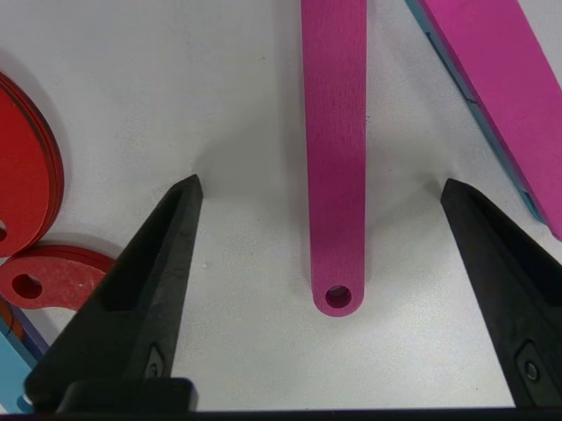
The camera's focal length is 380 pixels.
[request] From this vantage point, how far off is the surface at column 493, row 390?
A. 15 cm
B. 11 cm
[reply] A.
[request] Say the depth of the surface at column 135, row 163.
A. 13 cm
B. 5 cm
C. 3 cm
D. 8 cm
[reply] A.
[request] How far back from the lens is the surface at column 530, row 140?
A. 11 cm
B. 49 cm
C. 30 cm
D. 18 cm
[reply] A.
[request] Estimate how far from the lens the surface at column 267, row 326 is.
A. 48 cm
B. 27 cm
C. 88 cm
D. 15 cm
[reply] D.
